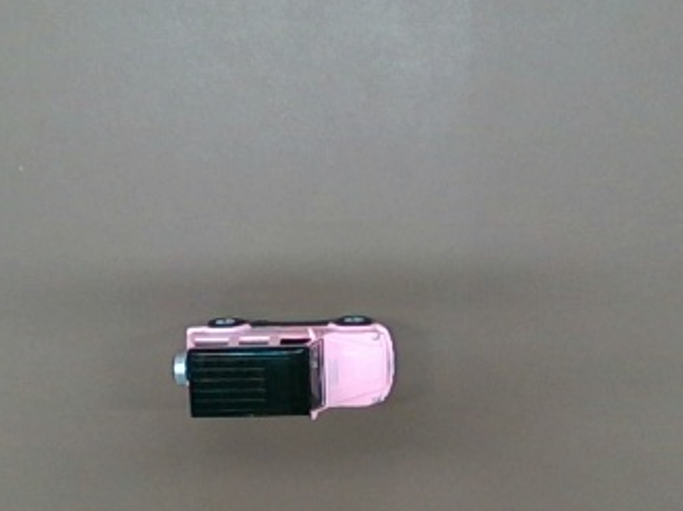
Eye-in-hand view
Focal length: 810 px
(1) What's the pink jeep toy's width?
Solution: About 0.054 m.
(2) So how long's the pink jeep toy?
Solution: About 0.131 m.
